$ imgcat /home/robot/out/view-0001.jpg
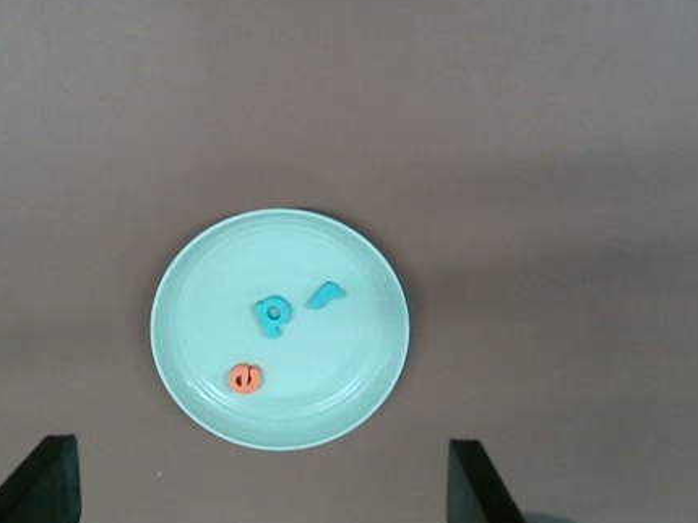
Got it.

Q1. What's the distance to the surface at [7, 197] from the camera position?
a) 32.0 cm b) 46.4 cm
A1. b

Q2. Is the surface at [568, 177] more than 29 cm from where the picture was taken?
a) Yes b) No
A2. a

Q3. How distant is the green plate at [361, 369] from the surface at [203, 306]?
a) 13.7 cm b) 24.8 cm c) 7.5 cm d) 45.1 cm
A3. a

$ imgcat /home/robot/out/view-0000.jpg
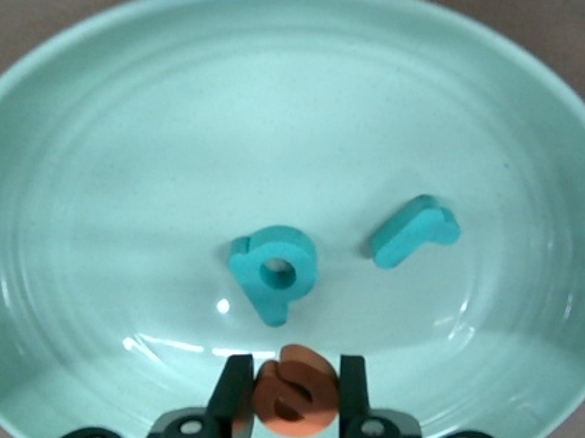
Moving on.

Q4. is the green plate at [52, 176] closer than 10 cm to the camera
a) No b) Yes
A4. a

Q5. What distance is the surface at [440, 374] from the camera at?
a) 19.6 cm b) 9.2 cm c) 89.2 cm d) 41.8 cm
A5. a

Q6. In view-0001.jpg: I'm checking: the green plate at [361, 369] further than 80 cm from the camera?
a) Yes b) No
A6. b

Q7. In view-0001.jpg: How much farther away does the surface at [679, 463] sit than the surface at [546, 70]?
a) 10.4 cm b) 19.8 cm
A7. a

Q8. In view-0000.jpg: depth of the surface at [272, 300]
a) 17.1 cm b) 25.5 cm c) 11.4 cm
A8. a

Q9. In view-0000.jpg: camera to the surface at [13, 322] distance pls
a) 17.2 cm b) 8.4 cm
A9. a

